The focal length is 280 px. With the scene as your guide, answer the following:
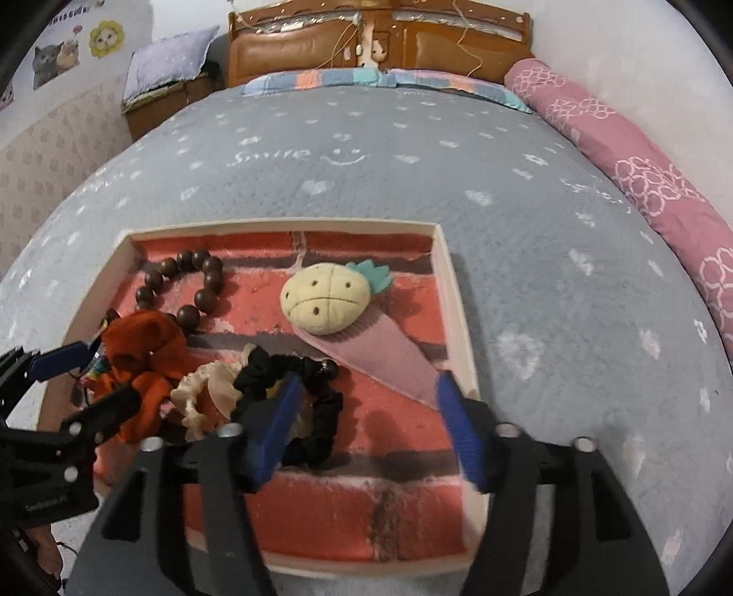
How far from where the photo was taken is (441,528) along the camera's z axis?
114mm

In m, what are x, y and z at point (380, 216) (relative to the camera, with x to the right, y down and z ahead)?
(0.014, -0.088, 0.286)

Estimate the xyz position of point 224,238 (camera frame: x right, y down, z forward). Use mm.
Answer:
(-134, -58, 235)

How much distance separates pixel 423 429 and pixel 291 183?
32.0 centimetres

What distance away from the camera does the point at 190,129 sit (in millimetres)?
627

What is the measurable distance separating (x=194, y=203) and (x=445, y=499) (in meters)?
0.41

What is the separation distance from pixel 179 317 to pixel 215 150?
459mm

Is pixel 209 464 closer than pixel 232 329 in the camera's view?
Yes

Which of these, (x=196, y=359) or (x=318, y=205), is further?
(x=318, y=205)

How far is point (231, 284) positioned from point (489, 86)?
134.6cm

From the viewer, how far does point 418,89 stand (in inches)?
35.65

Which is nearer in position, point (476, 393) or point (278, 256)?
point (476, 393)

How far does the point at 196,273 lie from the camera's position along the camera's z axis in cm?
22.8

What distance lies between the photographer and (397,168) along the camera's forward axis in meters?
0.37

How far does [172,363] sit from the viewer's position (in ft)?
0.48

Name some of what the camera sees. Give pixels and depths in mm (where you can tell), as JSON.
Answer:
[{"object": "wooden headboard", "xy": [380, 41]}, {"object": "pineapple plush clip", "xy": [325, 298], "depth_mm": 161}, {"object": "grey bedspread", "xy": [549, 229], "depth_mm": 286}, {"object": "black scrunchie", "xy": [311, 404], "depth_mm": 150}, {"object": "pink bolster", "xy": [642, 169]}]

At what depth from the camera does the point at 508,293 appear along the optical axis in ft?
0.72

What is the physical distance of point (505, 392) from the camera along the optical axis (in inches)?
6.47
